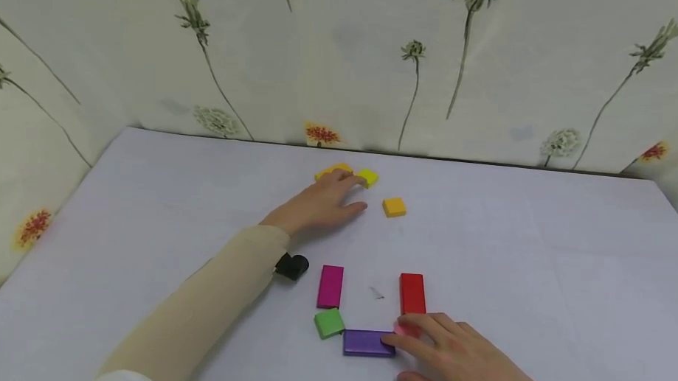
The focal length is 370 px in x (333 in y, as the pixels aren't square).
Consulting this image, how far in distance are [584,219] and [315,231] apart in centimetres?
44.2

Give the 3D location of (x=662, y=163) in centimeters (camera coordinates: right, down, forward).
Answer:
(60.8, -5.7, 66.7)

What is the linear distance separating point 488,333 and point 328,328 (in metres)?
0.205

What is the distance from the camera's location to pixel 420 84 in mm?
545

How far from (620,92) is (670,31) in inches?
4.25

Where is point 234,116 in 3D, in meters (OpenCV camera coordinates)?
(-0.175, -0.139, 0.617)

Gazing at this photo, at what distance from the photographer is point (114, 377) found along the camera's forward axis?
0.289 meters

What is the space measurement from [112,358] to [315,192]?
293 millimetres

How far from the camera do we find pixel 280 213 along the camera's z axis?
47.7 cm

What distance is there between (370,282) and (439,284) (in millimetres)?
99

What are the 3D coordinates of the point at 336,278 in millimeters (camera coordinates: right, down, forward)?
(-3, 130, 492)

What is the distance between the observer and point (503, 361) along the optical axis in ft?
1.167

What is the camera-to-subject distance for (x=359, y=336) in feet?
1.469

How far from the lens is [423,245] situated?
543mm

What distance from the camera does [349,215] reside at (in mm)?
540

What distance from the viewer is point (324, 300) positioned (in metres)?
0.473

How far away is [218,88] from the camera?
56.3 cm

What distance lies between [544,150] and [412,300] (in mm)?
408
